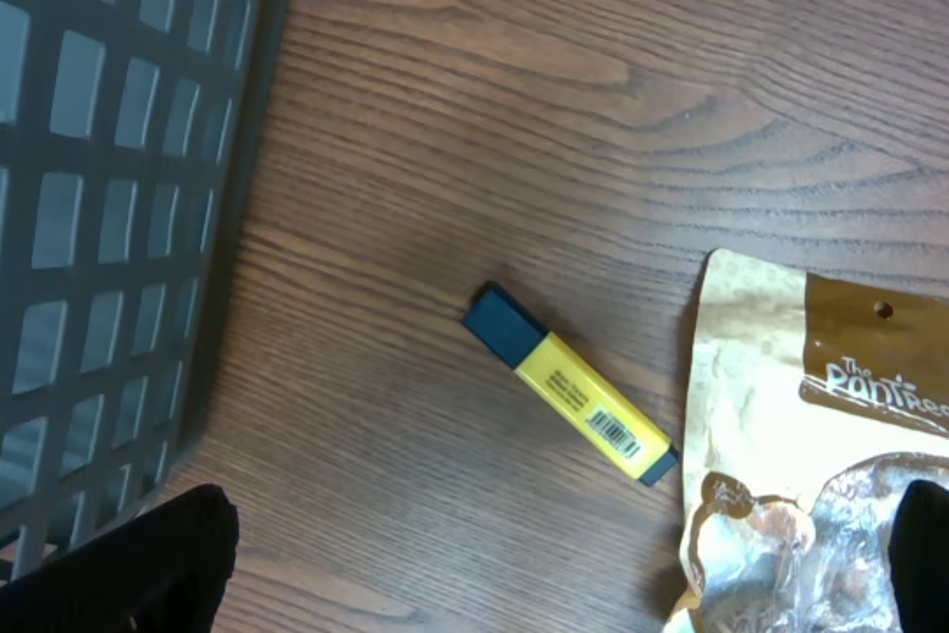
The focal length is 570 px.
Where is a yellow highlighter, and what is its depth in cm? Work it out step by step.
Position in the image: (514, 334)
Opposite edges: (476, 299), (665, 471)
Apparent size = √((665 − 476)² + (471 − 299)²) = 256 px
Physical size ≈ 11.4 cm
Depth = focal length × physical size / apparent size = 570 × 11.4 / 256 = 25.4 cm
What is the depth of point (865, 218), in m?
0.25
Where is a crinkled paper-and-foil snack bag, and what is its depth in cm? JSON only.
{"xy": [870, 389], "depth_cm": 22.4}
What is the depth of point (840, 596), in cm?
24.8
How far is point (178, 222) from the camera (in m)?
0.20
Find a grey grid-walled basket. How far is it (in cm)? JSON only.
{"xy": [120, 97], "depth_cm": 15.8}
